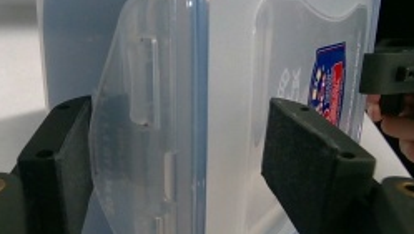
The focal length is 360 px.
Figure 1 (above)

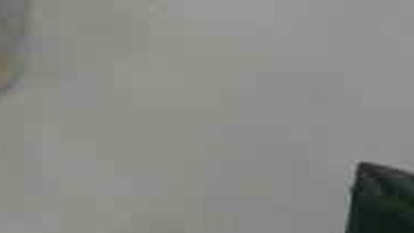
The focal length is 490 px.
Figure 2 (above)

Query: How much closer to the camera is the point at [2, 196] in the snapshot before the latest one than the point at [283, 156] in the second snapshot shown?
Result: 9.8 cm
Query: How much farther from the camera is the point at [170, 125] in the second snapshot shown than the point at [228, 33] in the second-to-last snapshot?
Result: 5.5 cm
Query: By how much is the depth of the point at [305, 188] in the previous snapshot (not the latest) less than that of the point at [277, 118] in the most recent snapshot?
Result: 8.1 cm
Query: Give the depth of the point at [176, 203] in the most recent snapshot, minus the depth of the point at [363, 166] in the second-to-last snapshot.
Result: 7.2 cm
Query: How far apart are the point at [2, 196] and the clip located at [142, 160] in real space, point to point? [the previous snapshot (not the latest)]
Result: Approx. 4.0 cm
